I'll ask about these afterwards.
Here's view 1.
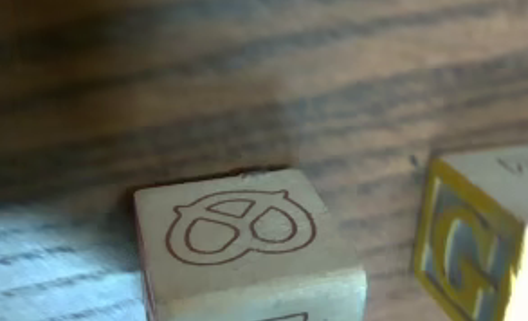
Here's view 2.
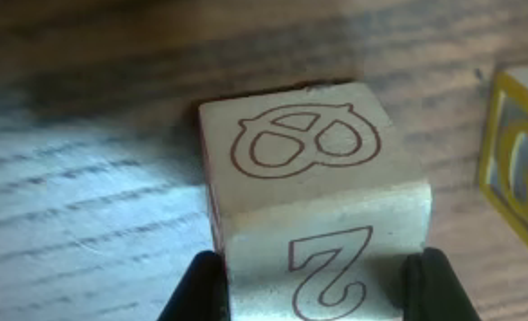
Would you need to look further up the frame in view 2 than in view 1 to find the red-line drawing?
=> yes
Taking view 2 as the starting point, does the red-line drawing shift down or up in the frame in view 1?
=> down
